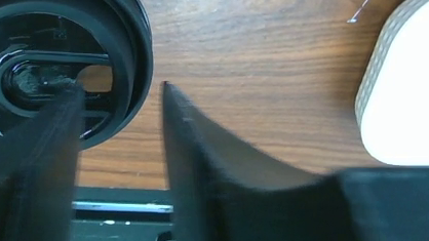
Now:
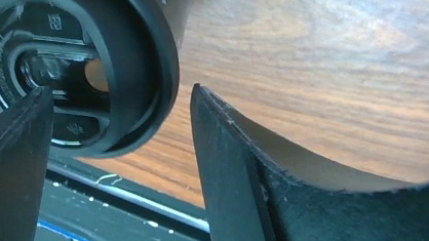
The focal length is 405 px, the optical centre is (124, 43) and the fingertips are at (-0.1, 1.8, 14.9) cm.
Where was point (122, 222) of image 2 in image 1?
[79, 231]
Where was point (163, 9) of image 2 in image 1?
[138, 4]
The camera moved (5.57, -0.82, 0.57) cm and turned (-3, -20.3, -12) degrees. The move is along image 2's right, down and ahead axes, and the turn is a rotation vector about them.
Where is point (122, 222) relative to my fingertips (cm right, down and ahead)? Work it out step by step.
Match in image 1: (79, 231)
Lens distortion: small
With the camera's turn undone = (79, 231) rotated by (3, 20.3, 12) degrees = (187, 209)
Disparity in x = 187 − 122 = 65 px
Pixels from centre = 187 − 124 = 63 px
Depth = (focal length × move right − pixels from centre × move ahead) / disparity = (405 × 5.57 − 63 × 0.57) / 65 = (2255.85 − 35.91) / 65 = 2219.94 / 65 = 34.2 cm
Right of the camera = (x − centre x) × depth / focal length = (122 − 124) × 34.2 / 405 = -0.2 cm
Down from the camera = (y − centre y) × depth / focal length = (222 − 43) × 34.2 / 405 = 15.1 cm
Offset = (right, down, depth) − fingertips = (-0.2, 15.1, 34.2) − (-0.1, 1.8, 14.9) = (-0.1, 13.3, 19.3) cm
Between the fingers? no
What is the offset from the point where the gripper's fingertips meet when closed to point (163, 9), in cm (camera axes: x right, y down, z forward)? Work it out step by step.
Match in image 1: (138, 4)
Lens distortion: small
With the camera's turn undone = (138, 4) rotated by (3, 20.3, 12) degrees = (301, -2)
Disparity in x = 301 − 163 = 138 px
Pixels from centre = 301 − 124 = 177 px
Depth = (focal length × move right − pixels from centre × move ahead) / disparity = (405 × 5.57 − 177 × 0.57) / 138 = (2255.85 − 100.89) / 138 = 2154.96 / 138 = 15.6 cm
Right of the camera = (x − centre x) × depth / focal length = (163 − 124) × 15.6 / 405 = 1.5 cm
Down from the camera = (y − centre y) × depth / focal length = (9 − 43) × 15.6 / 405 = -1.3 cm
Offset = (right, down, depth) − fingertips = (1.5, -1.3, 15.6) − (-0.1, 1.8, 14.9) = (1.6, -3.1, 0.7) cm
Between the fingers? no
